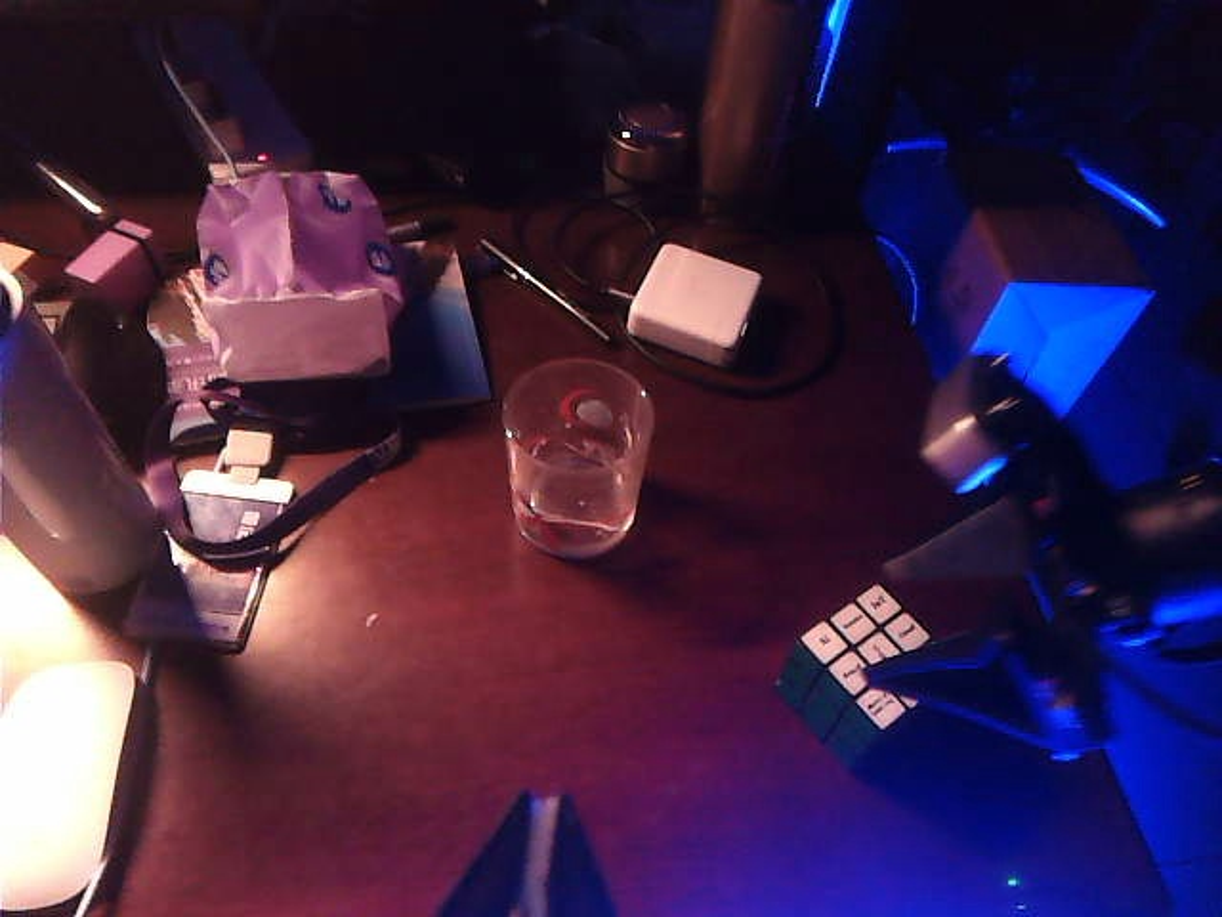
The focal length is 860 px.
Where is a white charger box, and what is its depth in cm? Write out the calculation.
Location: (694, 300)
Opposite edges: (642, 286), (746, 322)
Apparent span = √((746 − 642)² + (322 − 286)²) = 110 px
True span ≈ 7.7 cm
Distance = focal length × true span / apparent span = 860 × 7.7 / 110 = 60.2 cm
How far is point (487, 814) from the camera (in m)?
0.420
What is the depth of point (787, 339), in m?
0.629
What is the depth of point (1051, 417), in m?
0.346
